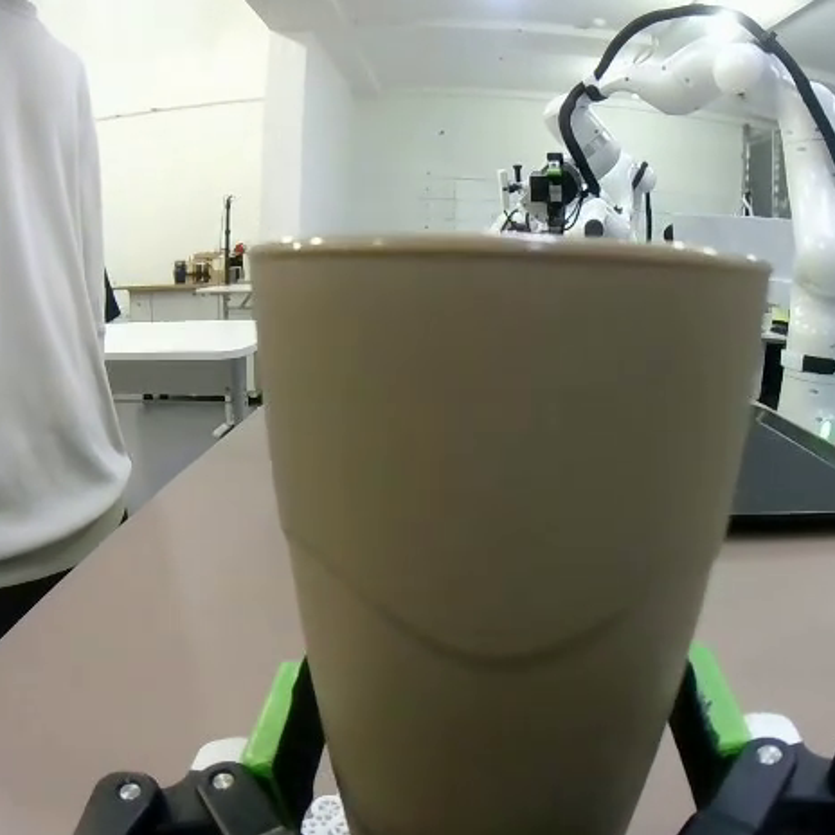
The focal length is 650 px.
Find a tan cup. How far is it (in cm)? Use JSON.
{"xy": [506, 418], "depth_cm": 6.3}
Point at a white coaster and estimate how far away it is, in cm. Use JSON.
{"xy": [326, 832], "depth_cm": 16.4}
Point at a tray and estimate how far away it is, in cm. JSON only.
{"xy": [799, 481], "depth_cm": 47.9}
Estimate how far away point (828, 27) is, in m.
2.864
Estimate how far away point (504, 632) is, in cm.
7.3
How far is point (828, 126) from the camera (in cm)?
80.1
